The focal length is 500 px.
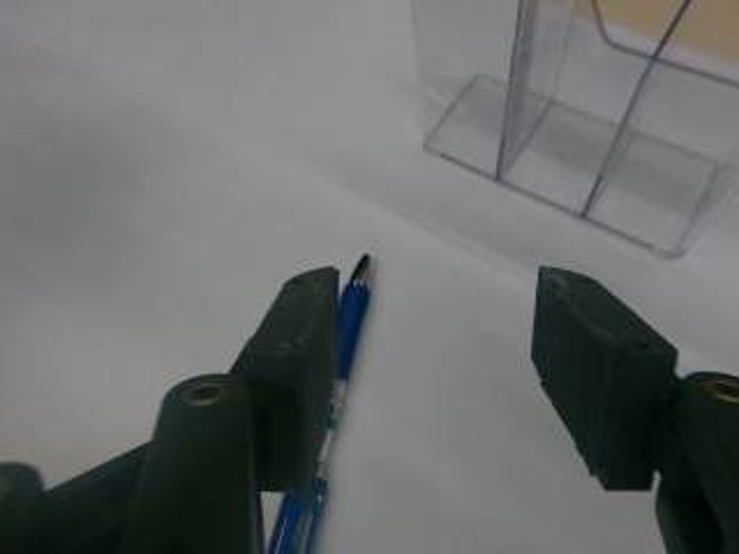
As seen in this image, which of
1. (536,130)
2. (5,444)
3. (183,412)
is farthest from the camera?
(5,444)

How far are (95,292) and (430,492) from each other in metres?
0.17

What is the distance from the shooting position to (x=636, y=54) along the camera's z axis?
0.450 ft

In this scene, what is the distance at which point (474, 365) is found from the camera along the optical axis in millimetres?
191

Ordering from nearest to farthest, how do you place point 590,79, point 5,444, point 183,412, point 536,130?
point 183,412, point 590,79, point 536,130, point 5,444

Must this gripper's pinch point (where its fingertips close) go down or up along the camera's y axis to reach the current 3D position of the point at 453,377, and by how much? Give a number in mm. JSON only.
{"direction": "down", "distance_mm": 32}

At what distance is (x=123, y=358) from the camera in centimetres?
21.4

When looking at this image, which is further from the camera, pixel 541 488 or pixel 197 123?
pixel 197 123

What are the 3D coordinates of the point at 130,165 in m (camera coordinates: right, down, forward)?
(-0.122, -0.057, 0.262)

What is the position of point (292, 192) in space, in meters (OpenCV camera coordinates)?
(-0.036, -0.040, 0.239)

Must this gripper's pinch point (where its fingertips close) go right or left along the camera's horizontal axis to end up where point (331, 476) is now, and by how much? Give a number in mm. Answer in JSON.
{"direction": "left", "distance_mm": 28}

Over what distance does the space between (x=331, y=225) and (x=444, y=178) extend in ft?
0.18

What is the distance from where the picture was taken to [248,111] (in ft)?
0.88

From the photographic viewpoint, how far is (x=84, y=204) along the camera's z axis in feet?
0.84

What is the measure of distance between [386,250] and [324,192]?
0.04m

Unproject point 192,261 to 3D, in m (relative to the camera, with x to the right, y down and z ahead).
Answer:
(-0.079, -0.007, 0.230)

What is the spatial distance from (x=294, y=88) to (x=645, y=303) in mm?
201

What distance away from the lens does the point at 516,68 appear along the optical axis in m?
0.17

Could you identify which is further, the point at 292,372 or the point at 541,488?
the point at 541,488

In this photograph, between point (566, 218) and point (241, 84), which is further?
point (241, 84)

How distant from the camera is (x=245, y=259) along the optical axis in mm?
227

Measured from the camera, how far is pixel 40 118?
287 millimetres

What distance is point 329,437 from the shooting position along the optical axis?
0.19 meters

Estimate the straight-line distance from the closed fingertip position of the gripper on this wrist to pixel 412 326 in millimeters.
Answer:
91

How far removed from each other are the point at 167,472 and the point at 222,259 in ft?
0.59

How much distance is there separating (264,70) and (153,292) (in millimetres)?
137

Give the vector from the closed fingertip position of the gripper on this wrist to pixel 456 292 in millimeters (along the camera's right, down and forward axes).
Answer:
(21, 0, 93)
